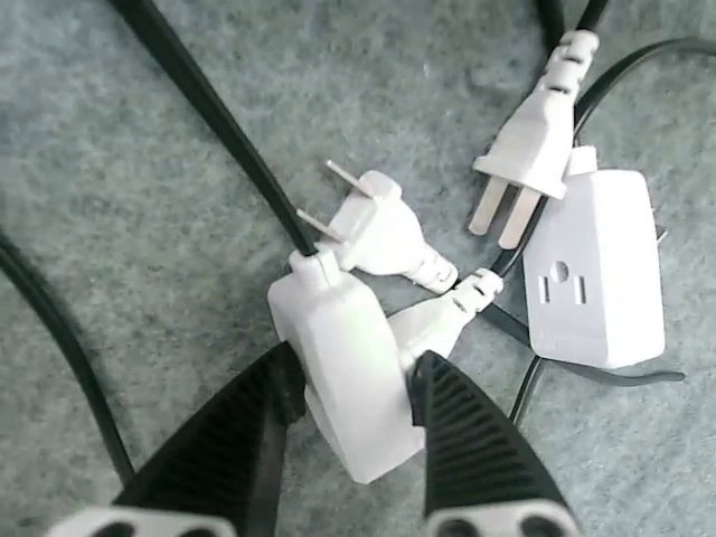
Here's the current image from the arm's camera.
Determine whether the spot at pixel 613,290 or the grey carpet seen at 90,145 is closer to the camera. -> the grey carpet seen at 90,145
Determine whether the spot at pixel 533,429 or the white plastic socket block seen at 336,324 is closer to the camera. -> the white plastic socket block seen at 336,324
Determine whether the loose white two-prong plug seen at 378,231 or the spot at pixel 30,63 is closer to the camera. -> the spot at pixel 30,63
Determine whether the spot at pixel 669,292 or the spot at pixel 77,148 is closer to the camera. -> the spot at pixel 77,148
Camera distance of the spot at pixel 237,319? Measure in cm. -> 13.9 centimetres
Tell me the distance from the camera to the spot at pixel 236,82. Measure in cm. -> 11.9 centimetres
